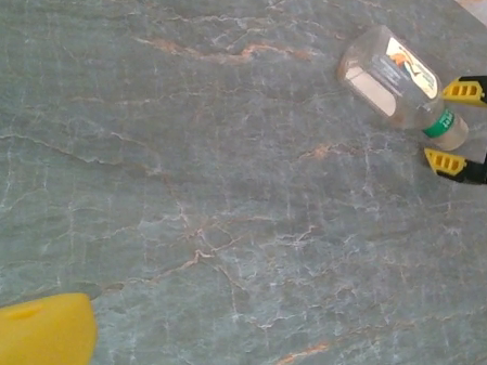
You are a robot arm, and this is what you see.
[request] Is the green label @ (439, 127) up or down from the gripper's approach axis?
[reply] down
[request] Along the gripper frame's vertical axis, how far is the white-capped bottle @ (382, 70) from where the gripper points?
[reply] 3.8 cm down
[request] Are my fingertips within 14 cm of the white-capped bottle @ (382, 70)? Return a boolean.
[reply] false
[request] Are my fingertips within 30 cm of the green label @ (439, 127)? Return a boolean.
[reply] false
